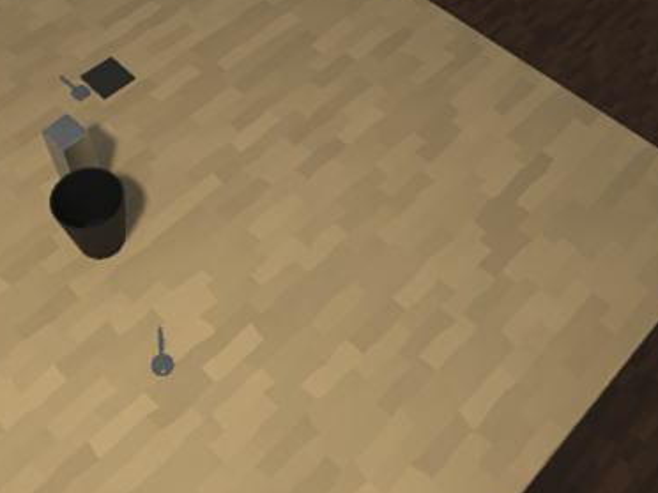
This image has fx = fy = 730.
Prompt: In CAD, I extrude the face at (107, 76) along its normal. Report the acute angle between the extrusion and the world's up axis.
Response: 0 deg

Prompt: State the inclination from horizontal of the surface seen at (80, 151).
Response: 89 deg

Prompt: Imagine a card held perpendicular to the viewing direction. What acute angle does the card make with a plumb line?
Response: 61 deg

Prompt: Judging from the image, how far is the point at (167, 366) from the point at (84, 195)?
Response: 8.8 inches

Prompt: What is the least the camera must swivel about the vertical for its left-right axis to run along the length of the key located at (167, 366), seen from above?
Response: 89 deg

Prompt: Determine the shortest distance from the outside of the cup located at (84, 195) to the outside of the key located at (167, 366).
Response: 4.3 inches

